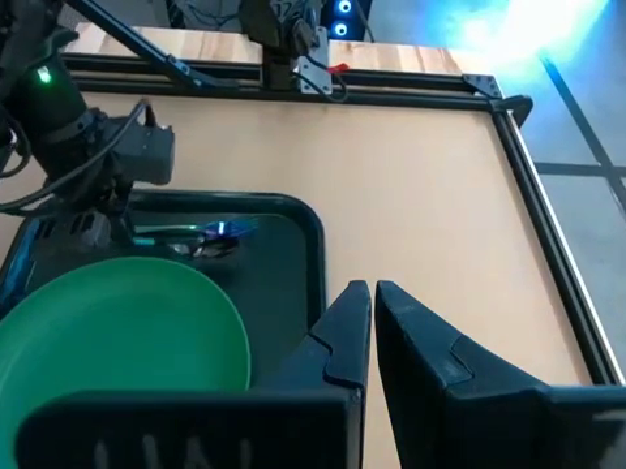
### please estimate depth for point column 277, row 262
52.7 centimetres

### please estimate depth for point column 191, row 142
63.4 centimetres

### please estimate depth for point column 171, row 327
46.0 centimetres

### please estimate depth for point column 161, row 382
43.1 centimetres

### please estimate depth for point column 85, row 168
35.4 centimetres

